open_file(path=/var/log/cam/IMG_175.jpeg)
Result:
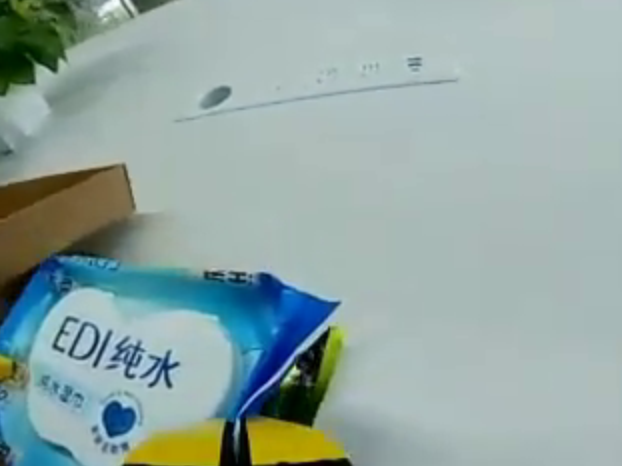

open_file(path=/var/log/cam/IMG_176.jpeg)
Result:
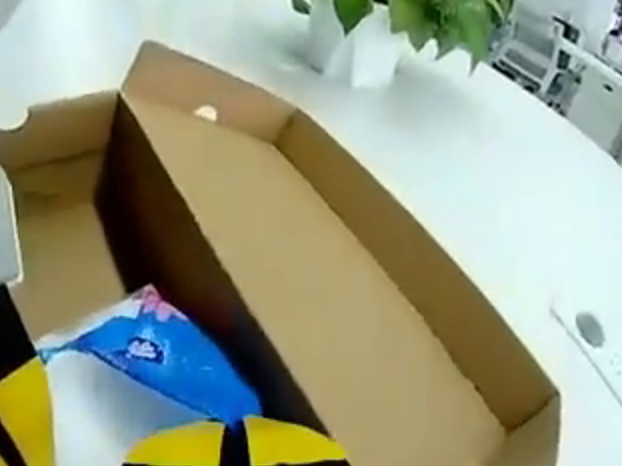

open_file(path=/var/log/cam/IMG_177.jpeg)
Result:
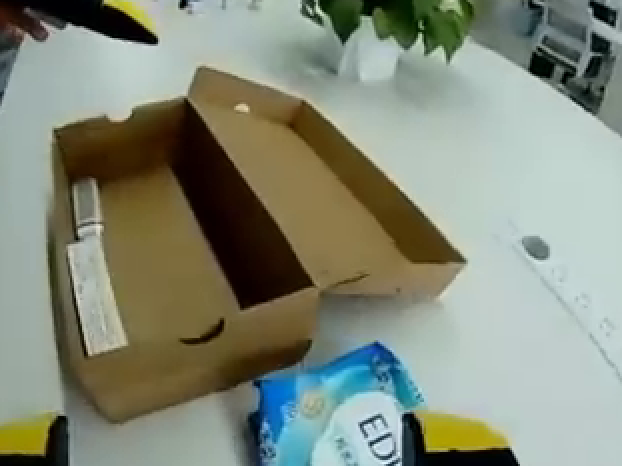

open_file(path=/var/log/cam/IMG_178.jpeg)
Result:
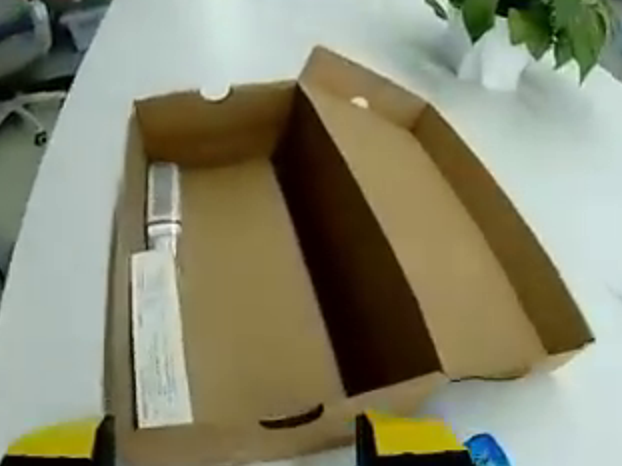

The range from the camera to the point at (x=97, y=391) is 242 millimeters.
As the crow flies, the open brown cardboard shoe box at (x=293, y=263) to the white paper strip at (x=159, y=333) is 142 millimeters.
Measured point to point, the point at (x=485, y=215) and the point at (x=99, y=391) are 342 millimeters apart.
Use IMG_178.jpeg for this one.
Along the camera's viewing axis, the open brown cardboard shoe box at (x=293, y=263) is 334 millimeters out.
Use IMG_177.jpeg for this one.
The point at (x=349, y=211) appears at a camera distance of 406 millimeters.
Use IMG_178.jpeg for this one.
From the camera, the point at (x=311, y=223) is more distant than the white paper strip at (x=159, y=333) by 149 millimeters.
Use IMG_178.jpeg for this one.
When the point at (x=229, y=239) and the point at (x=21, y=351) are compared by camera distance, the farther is the point at (x=229, y=239).
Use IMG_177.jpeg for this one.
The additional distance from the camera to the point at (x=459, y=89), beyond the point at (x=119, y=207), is 348 millimeters.
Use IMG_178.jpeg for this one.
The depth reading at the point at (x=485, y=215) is 358 millimeters.
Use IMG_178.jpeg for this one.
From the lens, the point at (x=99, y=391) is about 242 millimeters away.
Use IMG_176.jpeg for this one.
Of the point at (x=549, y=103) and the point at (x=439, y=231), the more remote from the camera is the point at (x=549, y=103).
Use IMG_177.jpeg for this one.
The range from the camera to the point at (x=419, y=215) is 385 millimeters.
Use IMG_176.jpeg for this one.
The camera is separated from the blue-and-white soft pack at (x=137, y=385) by 137 millimeters.
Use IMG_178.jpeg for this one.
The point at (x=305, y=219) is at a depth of 367 millimeters.
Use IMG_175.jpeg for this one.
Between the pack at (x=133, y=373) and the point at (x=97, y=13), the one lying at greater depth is the point at (x=97, y=13).
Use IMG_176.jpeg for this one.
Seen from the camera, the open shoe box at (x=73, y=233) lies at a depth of 258 millimeters.
